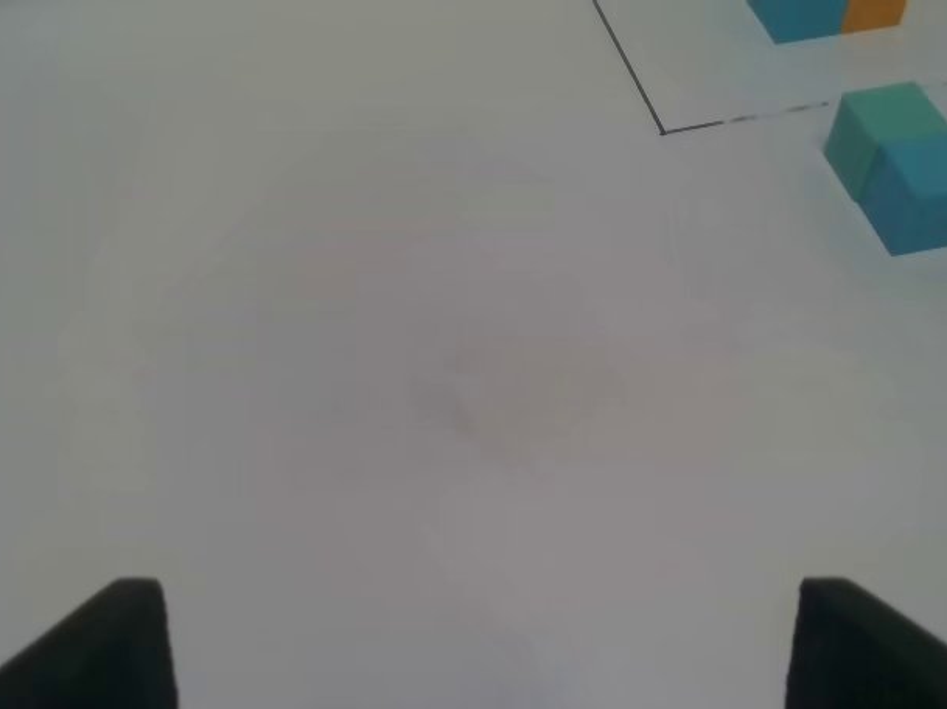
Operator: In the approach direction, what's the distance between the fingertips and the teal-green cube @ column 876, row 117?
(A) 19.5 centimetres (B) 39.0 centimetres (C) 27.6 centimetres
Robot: B
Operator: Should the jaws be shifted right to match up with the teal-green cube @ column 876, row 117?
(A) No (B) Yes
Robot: B
